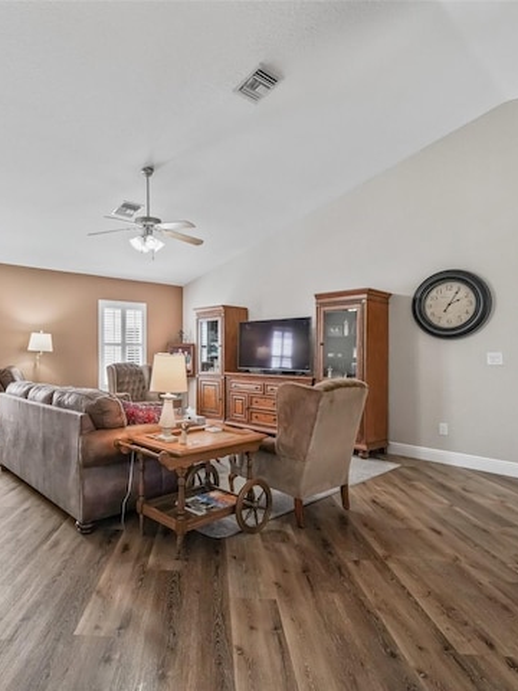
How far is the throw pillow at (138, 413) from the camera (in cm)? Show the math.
Endpoints: (124, 412), (161, 412)
True size: about 28.7 cm
Size in the image = 161 - 124 = 37 px
Focal length: about 430 px
Depth = focal length * true size / size in the image = 430 * 28.7 / 37 = 333.5 cm
